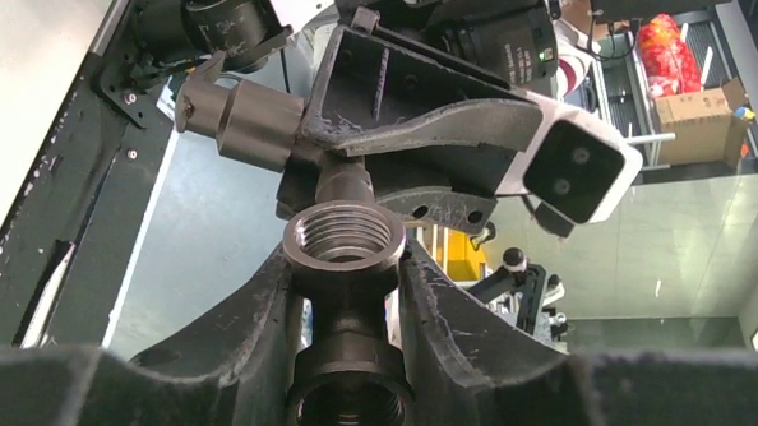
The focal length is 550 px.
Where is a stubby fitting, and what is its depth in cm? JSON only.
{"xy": [245, 115], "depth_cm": 19.4}
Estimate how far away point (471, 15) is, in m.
0.321
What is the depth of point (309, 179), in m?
0.197
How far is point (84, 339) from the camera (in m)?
0.453
